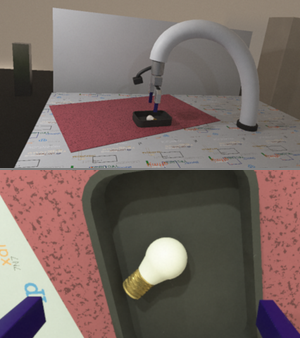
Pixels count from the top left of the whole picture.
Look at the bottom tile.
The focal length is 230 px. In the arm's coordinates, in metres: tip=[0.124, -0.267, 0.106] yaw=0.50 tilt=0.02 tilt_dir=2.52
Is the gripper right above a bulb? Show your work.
Bulb: at (157, 266)
Spot straight below the gripper: (158, 271)
Error right in the picture ~ -0.002 m
Error up in the picture ~ 0.003 m
Picture right, in the arm's axes = (cos(yaw), sin(yaw)) = (cos(0.50), sin(0.50)) = (0.878, 0.479)
Picture up, in the arm's axes = (-sin(yaw), cos(yaw)) = (-0.479, 0.878)
Move = error right * picture right + error up * picture up = -0.002 * (0.878, 0.479) + 0.003 * (-0.479, 0.878) = (-0.003, 0.002) m
Goal = tip + move = (0.124, -0.267) + (-0.003, 0.002) = (0.121, -0.265) m
Distance to move = sqrt((-0.003)**2 + 0.002**2) = 0.004 m
Lined up (within 0.02 m)? 0.004 < 0.02, so yes
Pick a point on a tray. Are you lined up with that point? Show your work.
Tray: at (214, 274)
Spot straight below the gripper: (158, 271)
Error right in the picture ~ 0.041 m
Error up in the picture ~ -0.015 m
Picture right, in the arm's axes = (cos(yaw), sin(yaw)) = (cos(0.50), sin(0.50)) = (0.878, 0.479)
Picture up, in the arm's axes = (-sin(yaw), cos(yaw)) = (-0.479, 0.878)
Move = error right * picture right + error up * picture up = 0.041 * (0.878, 0.479) + (-0.015) * (-0.479, 0.878) = (0.043, 0.006) m
Goal = tip + move = (0.124, -0.267) + (0.043, 0.006) = (0.167, -0.261) m
Distance to move = sqrt(0.043**2 + 0.006**2) = 0.043 m
Lined up (within 0.02 m)? 0.043 >= 0.02, so no
